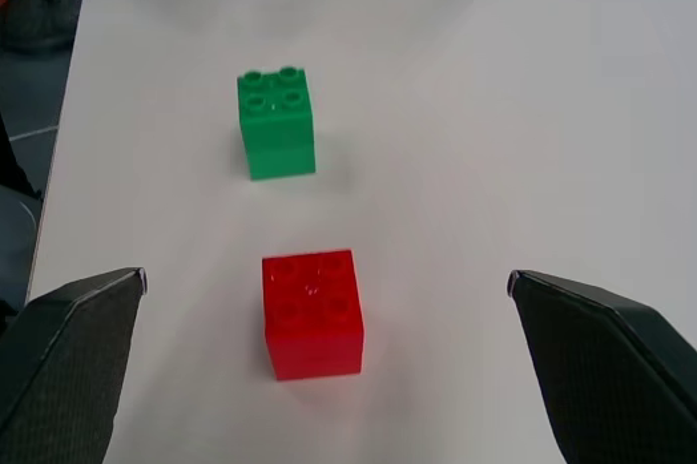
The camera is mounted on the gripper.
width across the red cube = 28 millimeters
